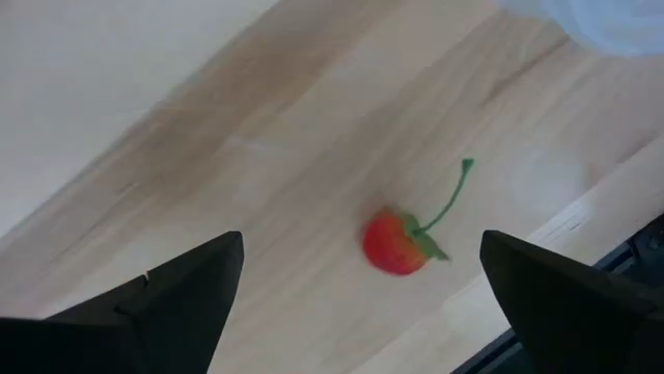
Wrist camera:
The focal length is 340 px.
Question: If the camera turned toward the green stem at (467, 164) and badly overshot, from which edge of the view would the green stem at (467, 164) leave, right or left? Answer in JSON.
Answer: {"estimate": "left"}

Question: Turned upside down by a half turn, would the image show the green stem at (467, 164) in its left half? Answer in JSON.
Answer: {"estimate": "yes"}

